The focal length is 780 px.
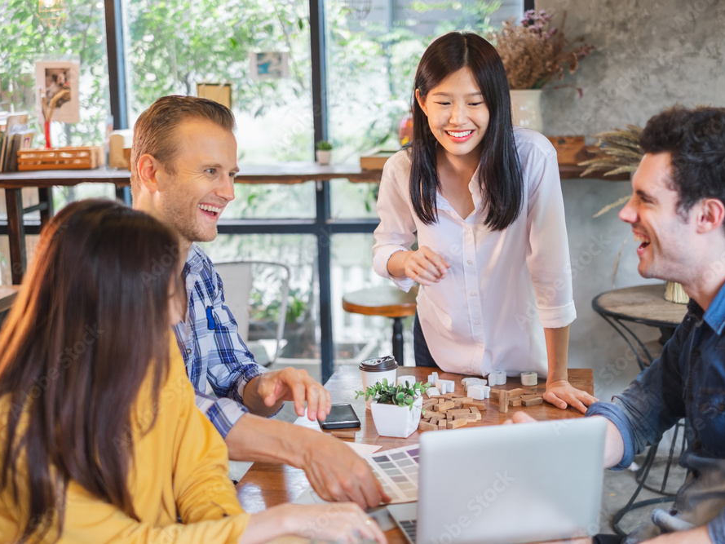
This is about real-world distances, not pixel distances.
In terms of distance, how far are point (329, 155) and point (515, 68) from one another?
3.22 feet

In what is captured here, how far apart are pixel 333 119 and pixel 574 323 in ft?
5.07

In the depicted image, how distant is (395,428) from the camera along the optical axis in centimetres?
160

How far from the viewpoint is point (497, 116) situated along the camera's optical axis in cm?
190

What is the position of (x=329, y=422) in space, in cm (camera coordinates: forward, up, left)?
(166, -32, 7)

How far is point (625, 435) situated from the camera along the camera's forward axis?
151 centimetres

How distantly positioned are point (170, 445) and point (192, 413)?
0.07m

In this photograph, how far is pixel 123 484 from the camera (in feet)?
3.77

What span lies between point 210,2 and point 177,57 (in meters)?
0.32

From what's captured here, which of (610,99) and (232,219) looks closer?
(610,99)

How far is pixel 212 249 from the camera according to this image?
409cm

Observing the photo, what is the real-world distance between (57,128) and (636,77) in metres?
2.85

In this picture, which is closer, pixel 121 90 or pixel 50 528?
pixel 50 528

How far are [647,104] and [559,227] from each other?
1714mm

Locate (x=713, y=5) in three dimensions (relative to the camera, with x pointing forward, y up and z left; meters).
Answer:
(3.21, 1.10, -1.45)

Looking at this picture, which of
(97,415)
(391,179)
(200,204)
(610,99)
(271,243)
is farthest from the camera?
(271,243)

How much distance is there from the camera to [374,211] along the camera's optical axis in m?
3.93

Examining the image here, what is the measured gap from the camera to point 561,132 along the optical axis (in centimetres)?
349

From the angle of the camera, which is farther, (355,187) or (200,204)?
(355,187)

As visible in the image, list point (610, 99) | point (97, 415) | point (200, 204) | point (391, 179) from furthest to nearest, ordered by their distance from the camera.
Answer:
1. point (610, 99)
2. point (391, 179)
3. point (200, 204)
4. point (97, 415)

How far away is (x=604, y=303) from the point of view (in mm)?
3013

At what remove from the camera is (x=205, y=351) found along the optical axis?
5.87ft

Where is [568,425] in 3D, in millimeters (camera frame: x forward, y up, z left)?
(1128, -223, -298)
